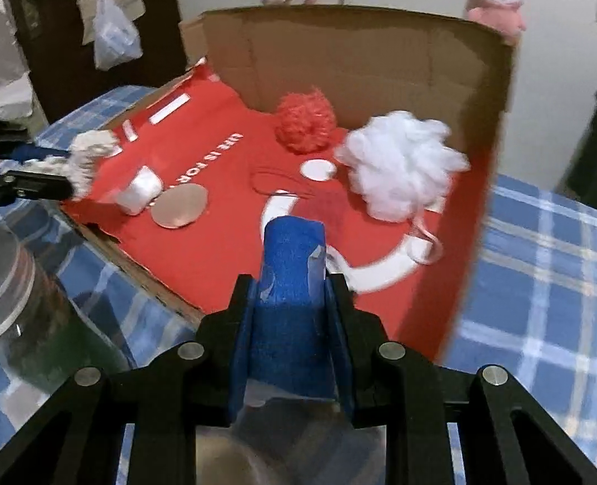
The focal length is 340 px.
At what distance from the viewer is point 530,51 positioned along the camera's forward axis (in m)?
0.767

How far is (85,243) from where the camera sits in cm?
27.9

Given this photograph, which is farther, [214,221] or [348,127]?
[348,127]

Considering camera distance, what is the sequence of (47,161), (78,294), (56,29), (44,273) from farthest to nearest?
1. (56,29)
2. (78,294)
3. (47,161)
4. (44,273)

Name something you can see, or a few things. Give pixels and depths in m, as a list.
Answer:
- box [362, 60]: 0.296 m
- blue foam roll [288, 288]: 0.118 m
- small white roll [141, 191]: 0.305 m
- blue plaid cloth [568, 277]: 0.212 m
- round disc [180, 206]: 0.297 m

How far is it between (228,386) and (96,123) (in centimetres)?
56.4

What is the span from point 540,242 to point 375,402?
253mm

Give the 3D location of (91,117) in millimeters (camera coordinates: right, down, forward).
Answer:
(-373, -213, 504)

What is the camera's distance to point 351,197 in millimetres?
297

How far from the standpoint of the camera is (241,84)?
40.0 cm

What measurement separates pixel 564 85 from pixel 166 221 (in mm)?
1182

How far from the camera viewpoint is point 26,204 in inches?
13.70

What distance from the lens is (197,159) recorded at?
0.360m

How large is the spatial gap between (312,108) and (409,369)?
276 mm

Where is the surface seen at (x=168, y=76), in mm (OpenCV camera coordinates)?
(-658, -822, 1495)

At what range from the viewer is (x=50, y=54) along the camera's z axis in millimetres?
918

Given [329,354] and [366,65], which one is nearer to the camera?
[329,354]

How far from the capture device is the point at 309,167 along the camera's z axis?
1.074ft
